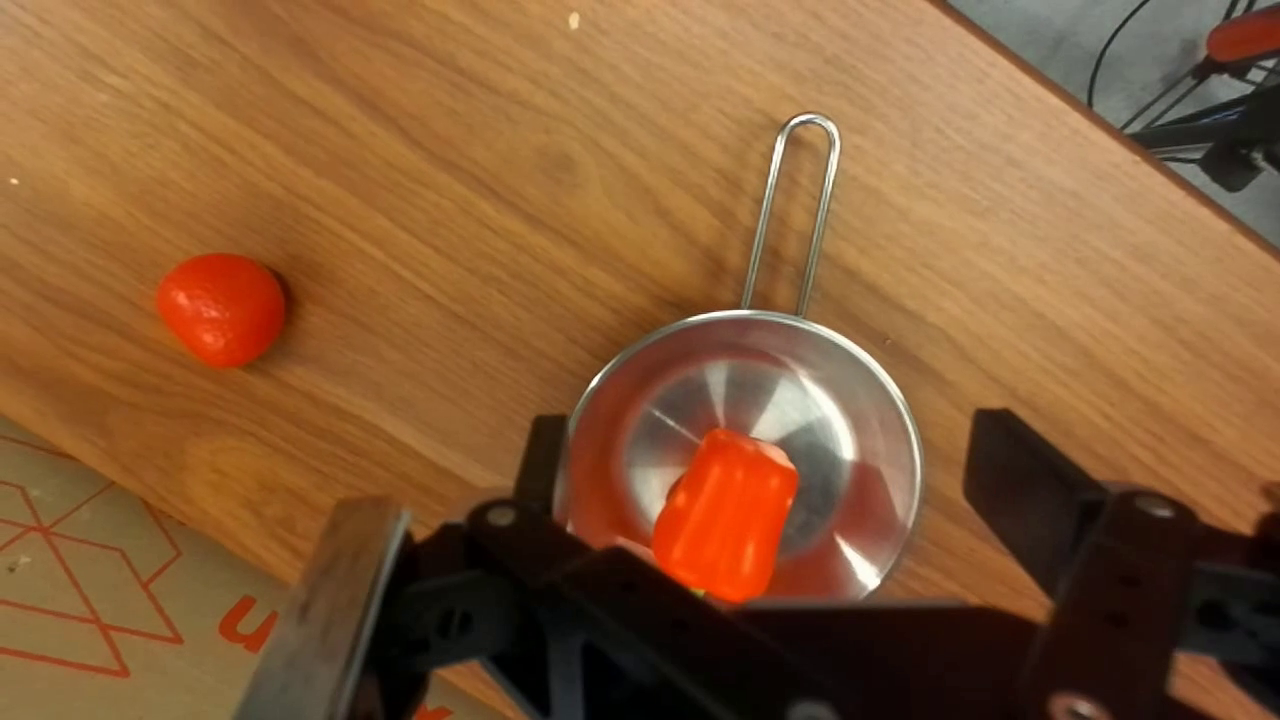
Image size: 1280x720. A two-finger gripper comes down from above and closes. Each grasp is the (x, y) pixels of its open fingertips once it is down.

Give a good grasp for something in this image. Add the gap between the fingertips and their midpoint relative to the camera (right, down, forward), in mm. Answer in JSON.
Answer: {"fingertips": [[211, 224], [272, 381]], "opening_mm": 64, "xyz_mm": [-153, -21, 284]}

